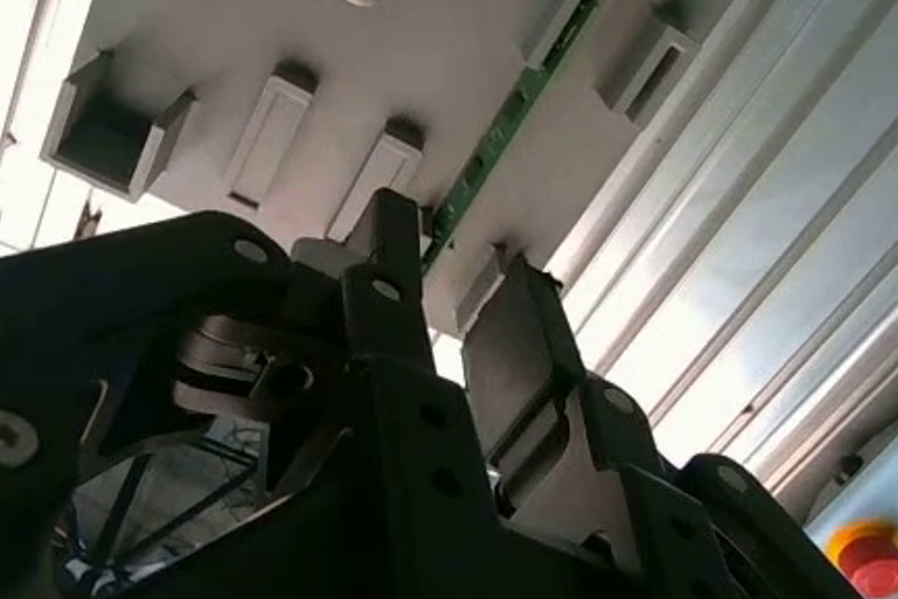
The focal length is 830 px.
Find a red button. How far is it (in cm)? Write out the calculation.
Pixel: (872, 560)
Edges: (855, 541), (896, 593)
Apparent size = √((896 - 855)² + (593 - 541)²) = 66 px
Actual size ≈ 2.9 cm
Distance from the camera = focal length · actual size / apparent size = 830 · 2.9 / 66 = 36.5 cm
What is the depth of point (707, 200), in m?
0.34
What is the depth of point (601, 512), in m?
0.10
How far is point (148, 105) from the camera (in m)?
0.32
